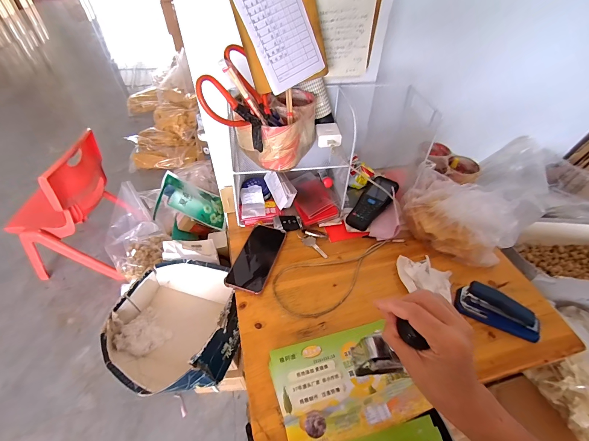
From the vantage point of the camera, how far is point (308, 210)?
70.4 cm

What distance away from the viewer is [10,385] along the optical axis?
0.861 m

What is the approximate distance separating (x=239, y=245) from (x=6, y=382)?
92.1 centimetres

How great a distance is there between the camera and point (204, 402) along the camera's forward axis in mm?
836

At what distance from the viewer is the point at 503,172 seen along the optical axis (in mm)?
1063

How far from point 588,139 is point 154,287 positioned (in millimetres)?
1747

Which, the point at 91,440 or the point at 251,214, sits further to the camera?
the point at 91,440

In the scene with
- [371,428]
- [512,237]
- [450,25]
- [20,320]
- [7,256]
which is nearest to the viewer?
[371,428]

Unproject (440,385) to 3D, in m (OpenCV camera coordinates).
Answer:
(0.135, 0.153, 0.264)

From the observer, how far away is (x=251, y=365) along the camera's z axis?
1.487 feet

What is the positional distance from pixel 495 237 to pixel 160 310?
81.5 centimetres

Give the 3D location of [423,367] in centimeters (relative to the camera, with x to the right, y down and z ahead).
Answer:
(12.3, 14.0, 27.0)

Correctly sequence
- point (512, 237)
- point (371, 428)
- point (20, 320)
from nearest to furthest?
point (371, 428) < point (512, 237) < point (20, 320)

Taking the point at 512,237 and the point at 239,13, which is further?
the point at 512,237

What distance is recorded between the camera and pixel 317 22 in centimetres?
48.9

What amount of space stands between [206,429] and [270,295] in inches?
21.70

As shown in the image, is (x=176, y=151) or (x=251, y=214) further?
(x=176, y=151)

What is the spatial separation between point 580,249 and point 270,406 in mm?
1013

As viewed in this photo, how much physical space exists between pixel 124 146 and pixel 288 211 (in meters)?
1.688

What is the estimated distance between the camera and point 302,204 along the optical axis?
71.5cm

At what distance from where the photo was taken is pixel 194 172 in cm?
108.8

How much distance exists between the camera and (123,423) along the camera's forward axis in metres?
0.808

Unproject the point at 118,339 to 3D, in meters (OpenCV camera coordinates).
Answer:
(-0.438, 0.297, 0.709)
